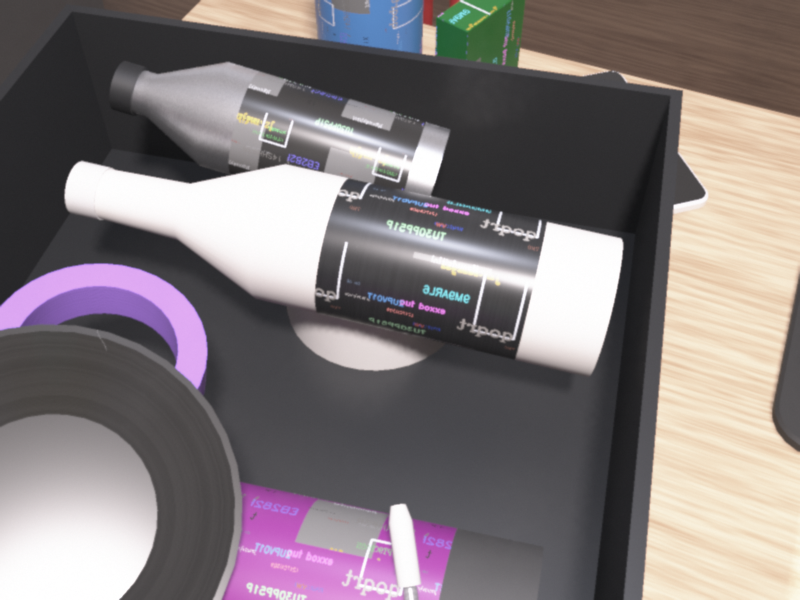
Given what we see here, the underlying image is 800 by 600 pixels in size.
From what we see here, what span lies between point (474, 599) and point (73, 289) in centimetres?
24.2

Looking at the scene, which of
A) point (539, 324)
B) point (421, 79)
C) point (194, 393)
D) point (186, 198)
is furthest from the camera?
point (421, 79)

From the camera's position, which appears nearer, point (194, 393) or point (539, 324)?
point (194, 393)

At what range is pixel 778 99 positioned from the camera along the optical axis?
6.563 feet

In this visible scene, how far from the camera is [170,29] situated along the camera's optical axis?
0.636 m

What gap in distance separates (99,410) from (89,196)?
6.12 inches

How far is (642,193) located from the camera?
64.7cm

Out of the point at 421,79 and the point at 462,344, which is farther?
the point at 421,79

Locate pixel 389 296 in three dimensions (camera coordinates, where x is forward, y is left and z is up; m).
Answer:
(0.507, 0.005, 0.002)

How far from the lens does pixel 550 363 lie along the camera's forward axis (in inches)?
20.32

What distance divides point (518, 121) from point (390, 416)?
0.205 metres

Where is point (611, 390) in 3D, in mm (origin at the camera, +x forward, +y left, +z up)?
(589, -126, -54)

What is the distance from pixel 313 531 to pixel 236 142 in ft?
0.783

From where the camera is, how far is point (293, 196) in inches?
20.19

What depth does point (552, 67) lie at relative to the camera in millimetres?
803

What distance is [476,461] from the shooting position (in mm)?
557

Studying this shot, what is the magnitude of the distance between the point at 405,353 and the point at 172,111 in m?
0.197

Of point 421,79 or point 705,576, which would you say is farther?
point 421,79

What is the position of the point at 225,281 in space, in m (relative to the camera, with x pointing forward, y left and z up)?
(0.647, 0.115, 0.012)

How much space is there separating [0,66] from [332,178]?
0.511m

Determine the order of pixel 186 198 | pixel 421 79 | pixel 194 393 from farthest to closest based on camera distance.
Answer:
pixel 421 79 → pixel 186 198 → pixel 194 393

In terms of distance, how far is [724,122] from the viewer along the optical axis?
0.757 metres

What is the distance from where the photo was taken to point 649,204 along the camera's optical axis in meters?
0.598
